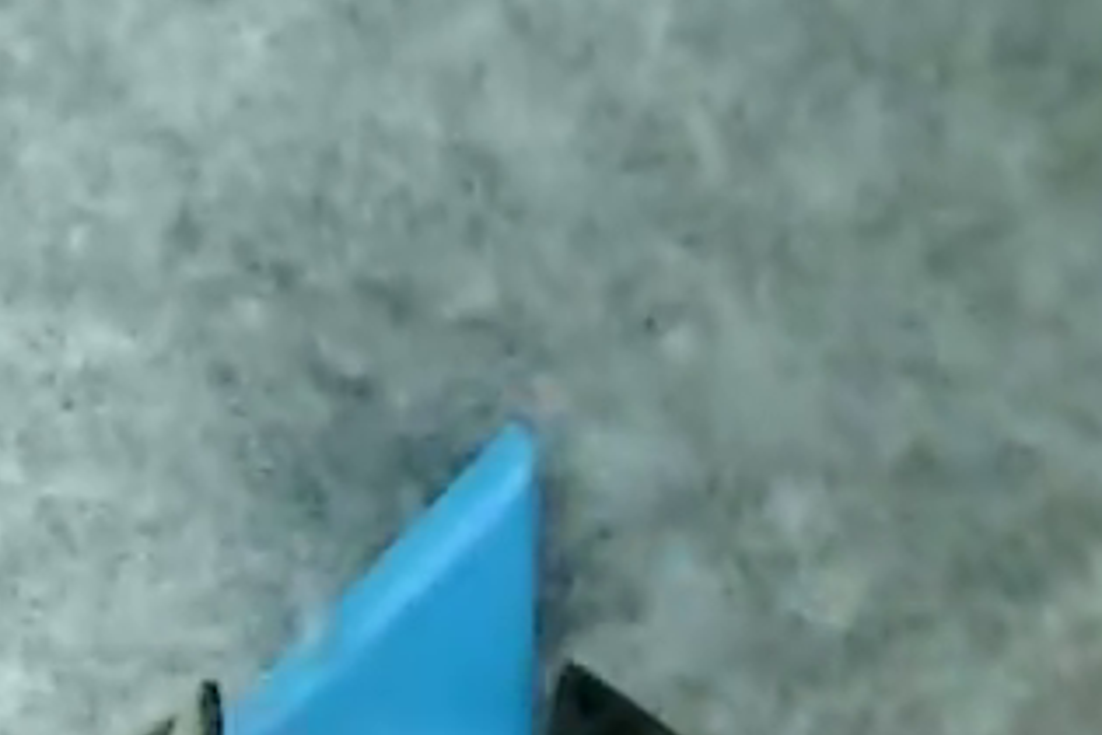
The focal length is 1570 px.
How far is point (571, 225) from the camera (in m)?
0.124
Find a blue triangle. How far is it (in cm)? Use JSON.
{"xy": [428, 694], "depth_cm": 12.4}
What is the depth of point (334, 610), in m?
0.133
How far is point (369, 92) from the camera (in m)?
0.120
